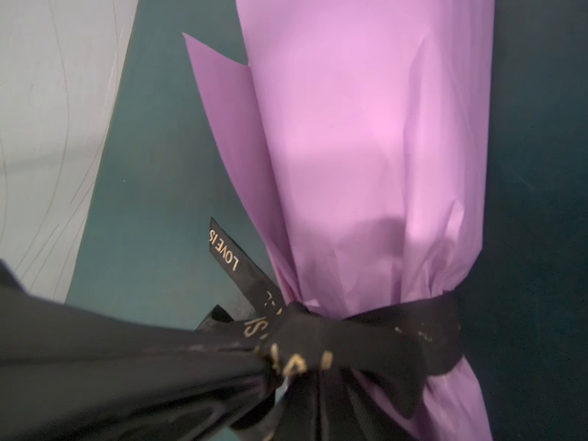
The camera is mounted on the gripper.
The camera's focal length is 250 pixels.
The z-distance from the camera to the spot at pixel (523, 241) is 0.10 m.
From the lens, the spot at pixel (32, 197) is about 0.49 m away.
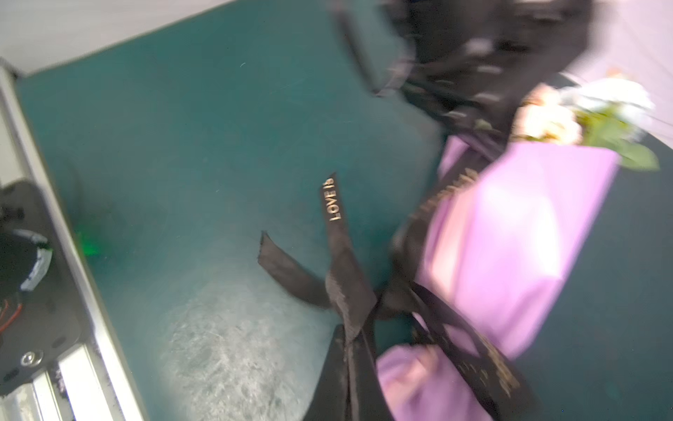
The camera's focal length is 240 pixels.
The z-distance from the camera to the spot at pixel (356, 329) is 0.09 m.
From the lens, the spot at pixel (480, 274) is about 0.22 m away.
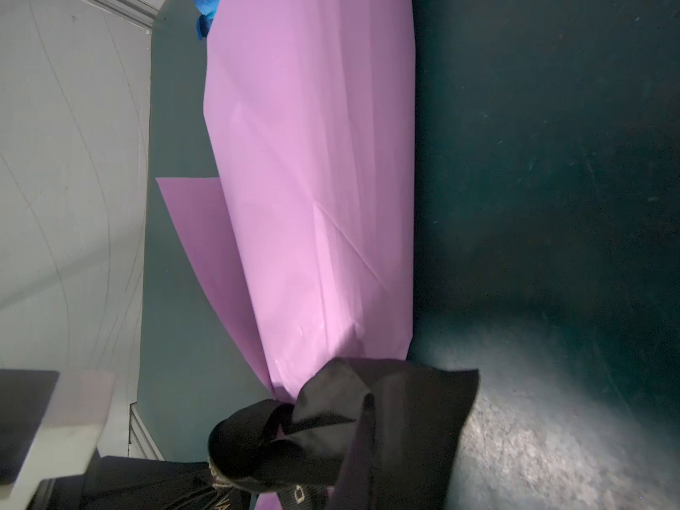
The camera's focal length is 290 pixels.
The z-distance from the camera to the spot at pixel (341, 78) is 0.13 m.
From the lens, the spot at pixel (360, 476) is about 0.07 m away.
